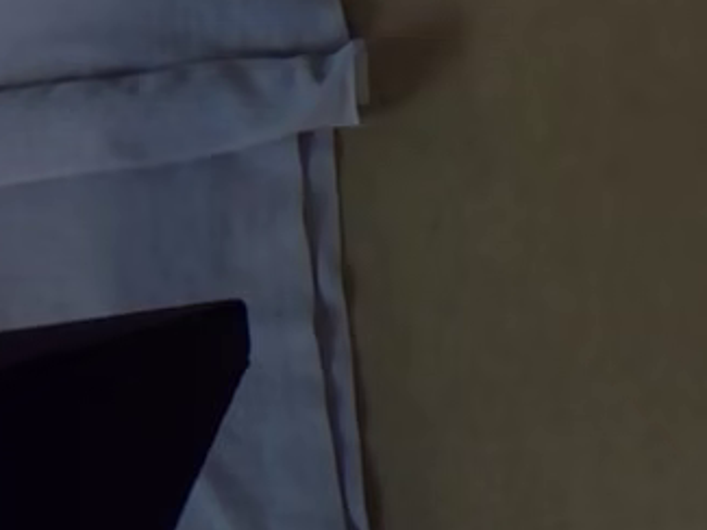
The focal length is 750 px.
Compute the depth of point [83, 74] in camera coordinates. 0.300 metres
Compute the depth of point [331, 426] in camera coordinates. 0.268 metres
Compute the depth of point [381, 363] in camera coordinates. 0.270 metres
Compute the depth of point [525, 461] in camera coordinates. 0.257 metres
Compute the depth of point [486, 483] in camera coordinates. 0.258 metres
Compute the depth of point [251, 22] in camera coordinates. 0.294 metres
